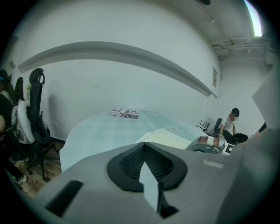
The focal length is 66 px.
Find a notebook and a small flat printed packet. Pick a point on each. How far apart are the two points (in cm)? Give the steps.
Notebook: pixel (169, 136), depth ≈ 36.9 cm
Small flat printed packet: pixel (124, 113), depth ≈ 57.3 cm
Offset in the image plane ≈ 34.2 cm
Depth offset = 57.3 − 36.9 = 20.4 cm
Distance = √(offset in the image plane² + depth offset²) = √(34.2² + 20.4²) = 39.8 cm
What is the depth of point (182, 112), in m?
1.219
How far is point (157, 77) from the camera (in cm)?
87.7
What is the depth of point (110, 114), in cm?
55.2
